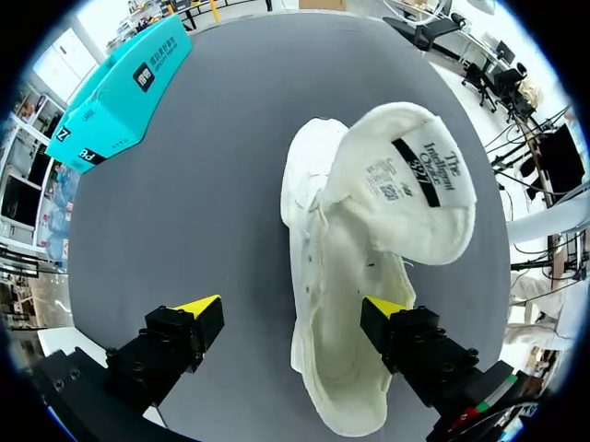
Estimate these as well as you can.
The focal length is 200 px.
[request] Pixel <442, 309> further away than pixel <277, 113>?
[reply] No.
[request] How far is it from pixel <428, 302> over to pixel <209, 105>?
[reply] 437 mm.
[request] Tell me the distance from the viewpoint to pixel <209, 105>.
[reply] 261 mm.
